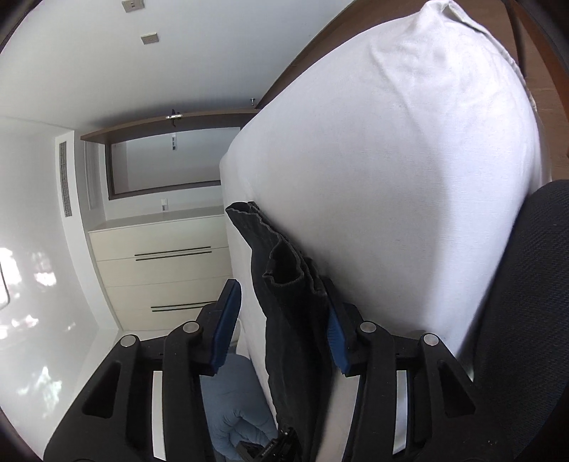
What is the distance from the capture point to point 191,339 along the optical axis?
0.07m

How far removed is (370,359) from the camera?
6.3 centimetres

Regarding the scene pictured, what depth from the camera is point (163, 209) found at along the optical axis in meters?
3.09

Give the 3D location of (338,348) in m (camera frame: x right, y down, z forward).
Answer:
(0.023, 0.046, 0.080)

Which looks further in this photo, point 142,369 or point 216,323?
point 216,323

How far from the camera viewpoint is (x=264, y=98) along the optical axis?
7.257 feet

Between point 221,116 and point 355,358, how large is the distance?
2.71m

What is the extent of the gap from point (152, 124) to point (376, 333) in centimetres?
284.5

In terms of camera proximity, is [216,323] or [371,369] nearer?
[371,369]

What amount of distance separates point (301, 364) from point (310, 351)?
1.0 centimetres

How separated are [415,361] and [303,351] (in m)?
0.07

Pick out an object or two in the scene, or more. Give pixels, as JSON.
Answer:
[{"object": "dark fabric chair", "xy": [526, 319]}, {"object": "white bed", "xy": [391, 160]}]

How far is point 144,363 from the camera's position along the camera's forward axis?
59 millimetres

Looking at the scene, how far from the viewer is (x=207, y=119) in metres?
2.28

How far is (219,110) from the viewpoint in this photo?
89.64 inches

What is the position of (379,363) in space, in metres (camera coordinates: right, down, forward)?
(0.033, 0.043, 0.060)

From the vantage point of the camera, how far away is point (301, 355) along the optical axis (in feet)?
0.38

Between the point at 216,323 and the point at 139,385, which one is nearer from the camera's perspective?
the point at 139,385
